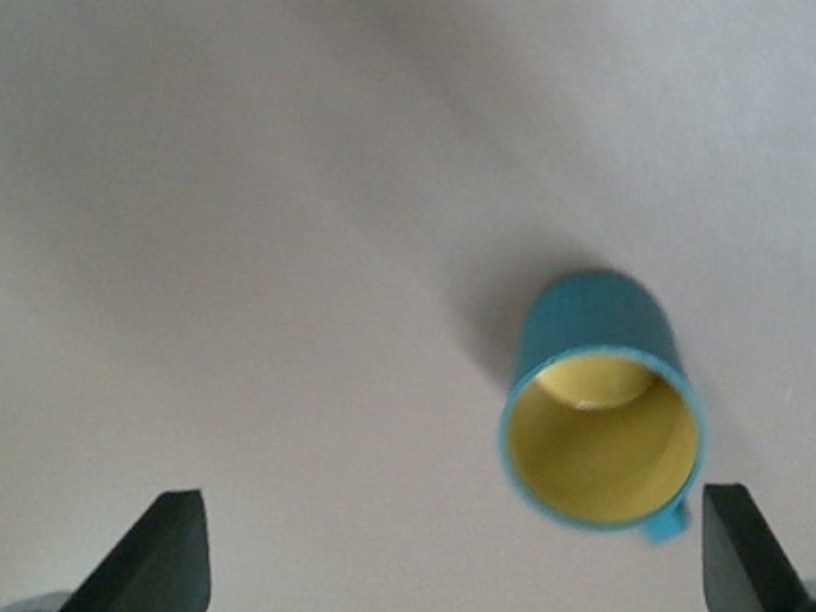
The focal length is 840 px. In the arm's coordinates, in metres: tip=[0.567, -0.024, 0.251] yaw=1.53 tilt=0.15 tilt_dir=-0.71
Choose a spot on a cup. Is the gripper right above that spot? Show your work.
Cup: at (604, 435)
Spot straight below the gripper: (530, 202)
Gap right in the image ≈ 0.035 m
Gap up in the image ≈ -0.100 m
Image right, in the arm's axes = (cos(yaw), sin(yaw)) = (cos(1.53), sin(1.53)) = (0.041, 0.999)
Image up, in the arm's axes = (-sin(yaw), cos(yaw)) = (-0.999, 0.041)
Move = gap right · image right + gap up · image up = 0.035 · (0.041, 0.999) + (-0.100) · (-0.999, 0.041) = (0.101, 0.031) m
New position = tip + move = (0.567, -0.024) + (0.101, 0.031) = (0.668, 0.007) m
Length of the move = √(0.101² + 0.031²) = 0.106 m
Lined up (within 0.02 m)? 0.106 ≥ 0.02, so no
